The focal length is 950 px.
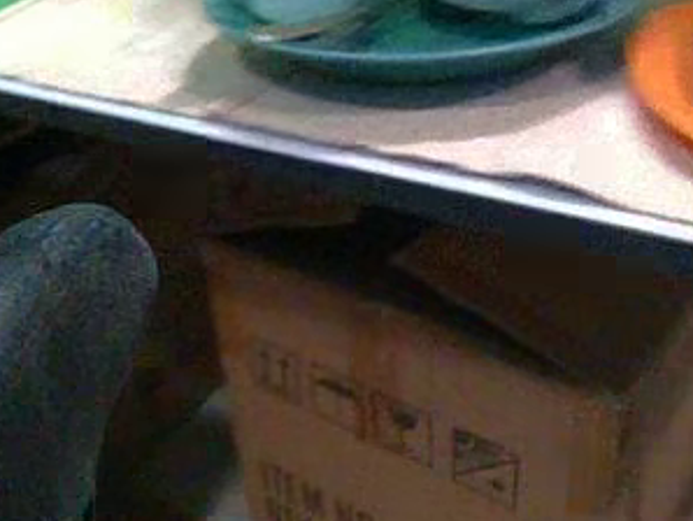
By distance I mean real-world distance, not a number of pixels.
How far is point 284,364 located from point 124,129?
293mm

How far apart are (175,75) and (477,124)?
162 mm

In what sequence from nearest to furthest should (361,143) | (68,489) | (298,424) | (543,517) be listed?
(68,489)
(361,143)
(543,517)
(298,424)

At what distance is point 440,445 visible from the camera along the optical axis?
0.622 metres

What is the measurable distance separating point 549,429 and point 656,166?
251mm

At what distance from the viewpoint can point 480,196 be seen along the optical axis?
348mm

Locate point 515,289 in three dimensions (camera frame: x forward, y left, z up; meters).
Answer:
(0.579, -0.103, -0.017)

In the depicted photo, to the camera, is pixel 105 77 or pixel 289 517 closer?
pixel 105 77

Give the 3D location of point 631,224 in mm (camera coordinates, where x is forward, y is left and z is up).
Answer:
(320, -97, 12)

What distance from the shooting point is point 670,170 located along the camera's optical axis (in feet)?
1.119

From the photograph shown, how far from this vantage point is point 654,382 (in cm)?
56.6

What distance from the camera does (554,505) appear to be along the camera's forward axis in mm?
589

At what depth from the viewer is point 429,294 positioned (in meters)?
0.594

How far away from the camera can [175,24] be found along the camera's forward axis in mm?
526

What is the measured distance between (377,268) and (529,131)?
25.3 centimetres

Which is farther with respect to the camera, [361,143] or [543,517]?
[543,517]

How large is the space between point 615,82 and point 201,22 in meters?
0.236

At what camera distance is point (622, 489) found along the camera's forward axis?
0.584m

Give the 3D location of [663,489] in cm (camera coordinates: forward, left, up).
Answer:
(67.7, -22.4, -16.1)

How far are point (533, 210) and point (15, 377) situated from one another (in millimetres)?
286

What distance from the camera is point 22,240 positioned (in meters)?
0.086

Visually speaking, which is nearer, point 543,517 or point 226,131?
point 226,131

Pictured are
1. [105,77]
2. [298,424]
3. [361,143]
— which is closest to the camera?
[361,143]
